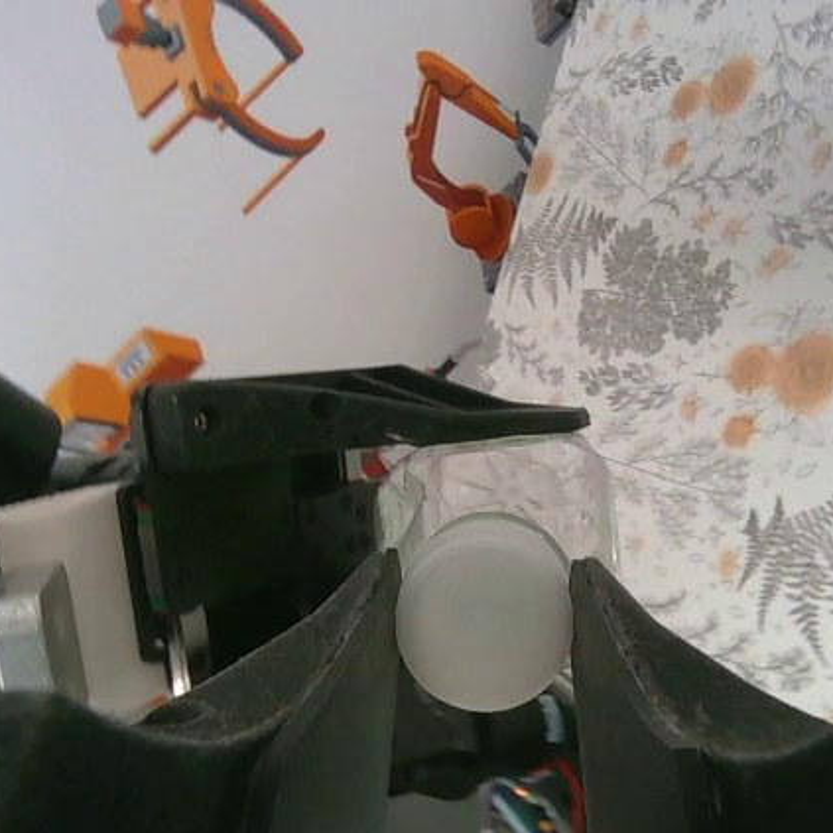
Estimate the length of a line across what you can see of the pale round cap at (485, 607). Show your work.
Real size ~ 3.7 cm
Edge pixels: (485, 516), (485, 711)
Size in pixels = 711 - 516 = 195 px
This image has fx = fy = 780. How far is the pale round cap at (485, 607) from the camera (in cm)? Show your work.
Distance from the camera = focal length * real size / size in pixels = 780 * 3.7 / 195 = 14.8 cm
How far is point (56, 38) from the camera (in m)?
0.567
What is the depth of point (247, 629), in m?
0.228
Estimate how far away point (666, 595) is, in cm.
50.5
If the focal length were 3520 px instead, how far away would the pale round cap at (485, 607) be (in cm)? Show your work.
Distance from the camera = focal length * real size / size in pixels = 3520 * 3.7 / 195 = 66.8 cm
